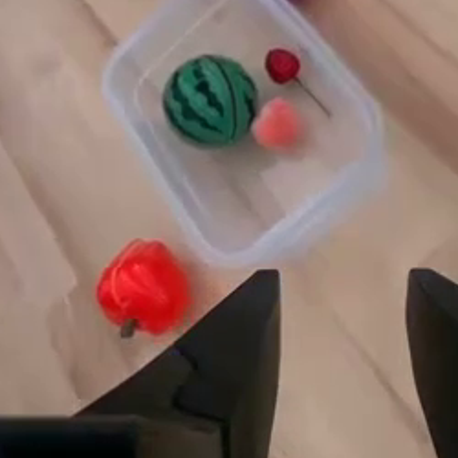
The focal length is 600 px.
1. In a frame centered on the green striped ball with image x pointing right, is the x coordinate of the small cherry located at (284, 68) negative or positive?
Positive
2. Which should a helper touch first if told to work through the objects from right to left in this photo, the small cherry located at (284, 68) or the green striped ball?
The small cherry
